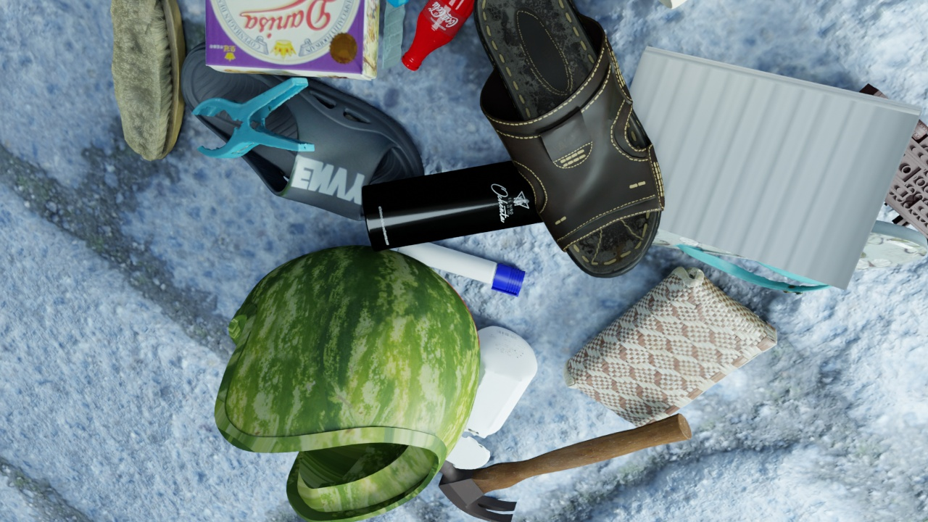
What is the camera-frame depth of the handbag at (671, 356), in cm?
67.8
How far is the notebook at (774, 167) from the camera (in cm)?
53.6
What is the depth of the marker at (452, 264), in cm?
69.1
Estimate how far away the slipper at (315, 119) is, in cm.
63.0
